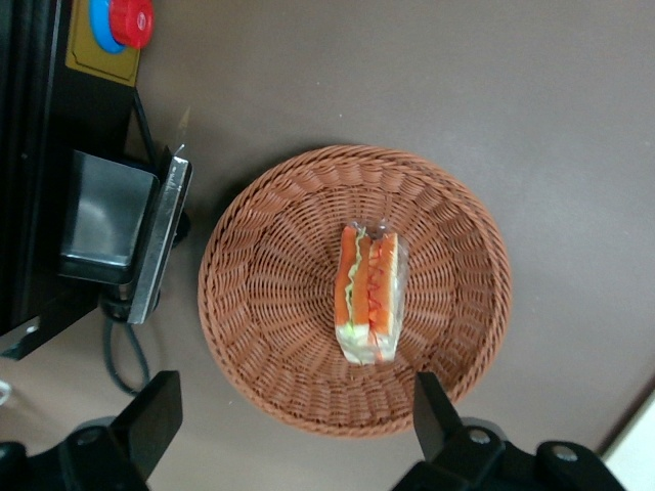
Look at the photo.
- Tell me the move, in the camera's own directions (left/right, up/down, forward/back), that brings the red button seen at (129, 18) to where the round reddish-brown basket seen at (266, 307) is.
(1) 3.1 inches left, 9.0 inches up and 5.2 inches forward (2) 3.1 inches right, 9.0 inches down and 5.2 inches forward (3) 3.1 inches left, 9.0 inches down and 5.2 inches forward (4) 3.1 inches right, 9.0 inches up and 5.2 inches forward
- 2
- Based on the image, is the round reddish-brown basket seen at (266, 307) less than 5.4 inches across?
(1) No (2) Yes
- 1
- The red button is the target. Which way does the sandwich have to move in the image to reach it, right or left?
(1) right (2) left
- 2
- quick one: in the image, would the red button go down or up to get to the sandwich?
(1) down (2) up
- 1
